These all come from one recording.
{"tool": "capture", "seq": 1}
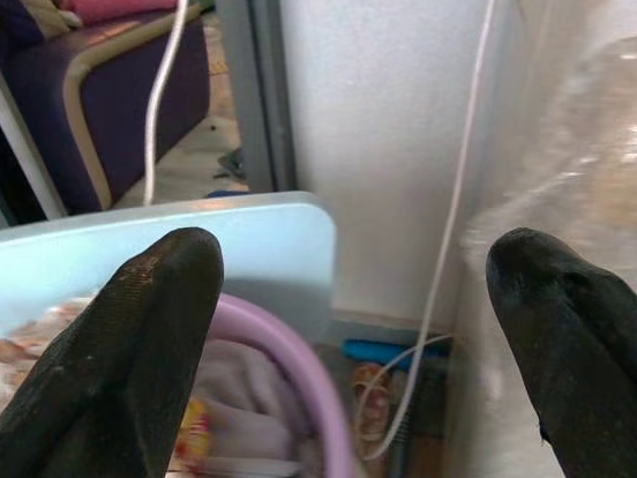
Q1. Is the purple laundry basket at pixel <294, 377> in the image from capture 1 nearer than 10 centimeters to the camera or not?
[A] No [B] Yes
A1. A

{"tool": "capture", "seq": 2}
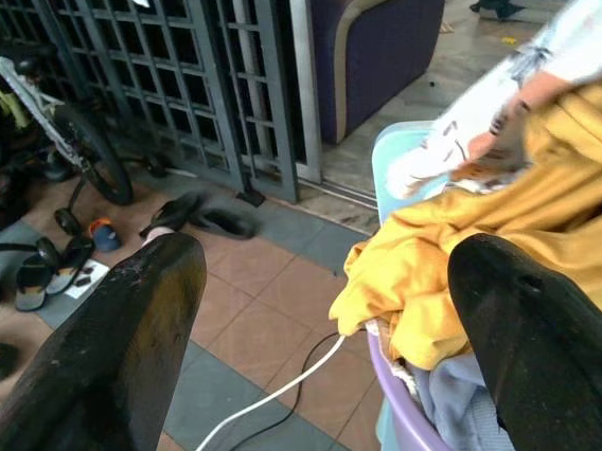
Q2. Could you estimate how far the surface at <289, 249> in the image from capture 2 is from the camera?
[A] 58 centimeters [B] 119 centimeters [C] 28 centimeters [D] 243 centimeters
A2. B

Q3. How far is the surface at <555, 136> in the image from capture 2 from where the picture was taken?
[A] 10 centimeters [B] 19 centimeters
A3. B

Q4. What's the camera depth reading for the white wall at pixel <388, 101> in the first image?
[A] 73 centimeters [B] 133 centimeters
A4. A

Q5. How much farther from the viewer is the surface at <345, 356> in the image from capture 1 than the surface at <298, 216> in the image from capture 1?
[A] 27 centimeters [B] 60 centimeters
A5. B

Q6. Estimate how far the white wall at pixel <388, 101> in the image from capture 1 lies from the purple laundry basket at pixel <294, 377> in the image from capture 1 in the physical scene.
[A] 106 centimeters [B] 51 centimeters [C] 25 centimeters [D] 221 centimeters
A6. B

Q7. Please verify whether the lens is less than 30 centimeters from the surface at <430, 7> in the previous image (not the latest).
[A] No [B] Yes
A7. A

